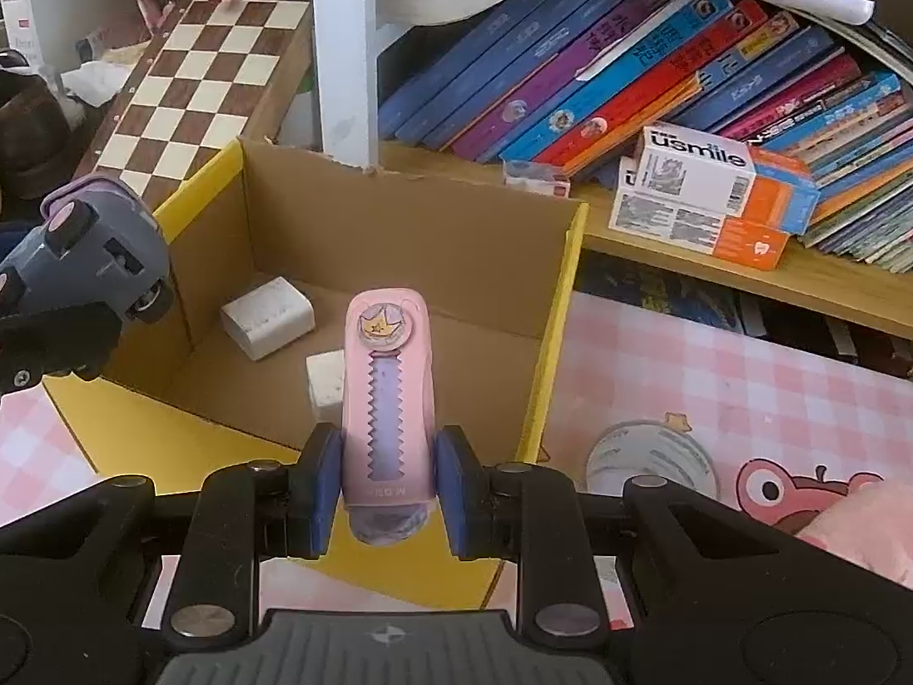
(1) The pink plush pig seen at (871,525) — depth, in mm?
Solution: 238 millimeters
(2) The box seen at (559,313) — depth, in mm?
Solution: 280 millimeters
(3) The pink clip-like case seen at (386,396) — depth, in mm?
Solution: 151 millimeters
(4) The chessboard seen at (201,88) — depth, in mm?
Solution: 471 millimeters
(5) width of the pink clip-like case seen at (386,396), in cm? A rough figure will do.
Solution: 2 centimeters
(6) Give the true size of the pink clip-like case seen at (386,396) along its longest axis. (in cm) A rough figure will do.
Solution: 7 centimeters
